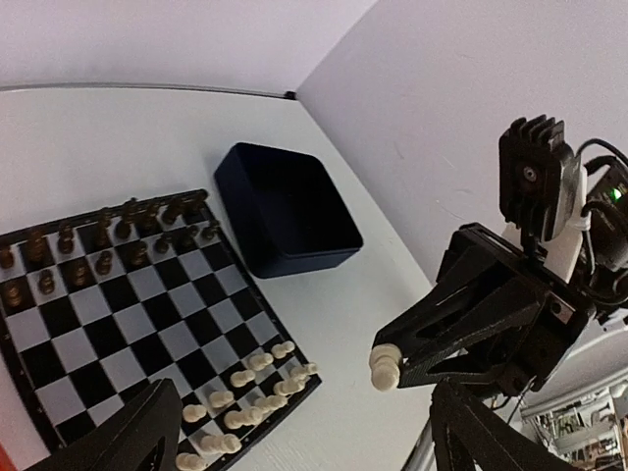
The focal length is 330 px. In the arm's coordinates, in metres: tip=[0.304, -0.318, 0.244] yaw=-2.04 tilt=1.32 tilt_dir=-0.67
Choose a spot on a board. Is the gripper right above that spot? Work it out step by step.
Board: at (182, 316)
Where the gripper would land: (137, 446)
Error right in the picture ≈ 0.010 m
Error up in the picture ≈ 0.132 m
Picture right, in the arm's axes = (cos(yaw), sin(yaw)) = (cos(-2.04), sin(-2.04)) = (-0.452, -0.892)
Picture up, in the arm's axes = (-sin(yaw), cos(yaw)) = (0.892, -0.452)
Move = error right × picture right + error up × picture up = 0.010 × (-0.452, -0.892) + 0.132 × (0.892, -0.452) = (0.113, -0.069) m
Goal = tip + move = (0.304, -0.318) + (0.113, -0.069) = (0.417, -0.387) m
Distance to move = √(0.113² + (-0.069)²) = 0.132 m
Lined up (within 0.02 m)? 0.132 ≥ 0.02, so no
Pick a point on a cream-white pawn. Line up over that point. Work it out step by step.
Cream-white pawn: at (245, 377)
Where the gripper would land: (137, 446)
Error right in the picture ≈ 0.078 m
Error up in the picture ≈ 0.083 m
Picture right, in the arm's axes = (cos(yaw), sin(yaw)) = (cos(-2.04), sin(-2.04)) = (-0.452, -0.892)
Picture up, in the arm's axes = (-sin(yaw), cos(yaw)) = (0.892, -0.452)
Move = error right × picture right + error up × picture up = 0.078 × (-0.452, -0.892) + 0.083 × (0.892, -0.452) = (0.039, -0.107) m
Goal = tip + move = (0.304, -0.318) + (0.039, -0.107) = (0.343, -0.425) m
Distance to move = √(0.039² + (-0.107)²) = 0.114 m
Lined up already (within 0.02 m)? 0.114 ≥ 0.02, so no
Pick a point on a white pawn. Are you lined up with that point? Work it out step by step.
White pawn: at (280, 350)
Where the gripper would land: (137, 446)
Error right in the picture ≈ 0.121 m
Error up in the picture ≈ 0.129 m
Picture right, in the arm's axes = (cos(yaw), sin(yaw)) = (cos(-2.04), sin(-2.04)) = (-0.452, -0.892)
Picture up, in the arm's axes = (-sin(yaw), cos(yaw)) = (0.892, -0.452)
Move = error right × picture right + error up × picture up = 0.121 × (-0.452, -0.892) + 0.129 × (0.892, -0.452) = (0.060, -0.166) m
Goal = tip + move = (0.304, -0.318) + (0.060, -0.166) = (0.364, -0.484) m
Distance to move = √(0.060² + (-0.166)²) = 0.177 m
Lined up (within 0.02 m)? 0.177 ≥ 0.02, so no
